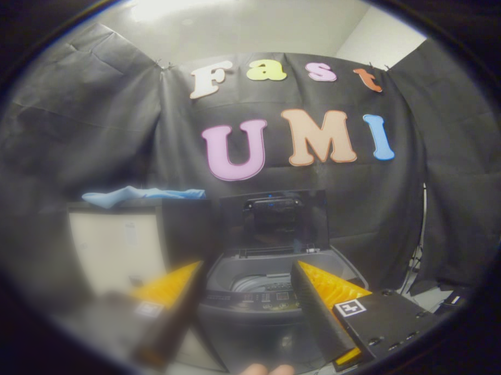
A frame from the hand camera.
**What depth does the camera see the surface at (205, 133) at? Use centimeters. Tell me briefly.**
Somewhere near 81.8 cm.

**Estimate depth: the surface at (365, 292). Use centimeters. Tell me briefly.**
Around 7.5 cm.

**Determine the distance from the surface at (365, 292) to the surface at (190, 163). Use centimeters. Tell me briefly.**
About 85.5 cm, straight-line.

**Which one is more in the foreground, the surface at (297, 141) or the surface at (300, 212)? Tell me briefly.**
Closer: the surface at (300, 212)

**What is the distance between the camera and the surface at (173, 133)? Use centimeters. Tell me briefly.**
Estimated at 81.7 cm.

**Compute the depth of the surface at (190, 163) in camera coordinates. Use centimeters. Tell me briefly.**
82.2 cm or so.

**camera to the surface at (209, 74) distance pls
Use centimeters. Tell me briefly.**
Looks like 83.4 cm.

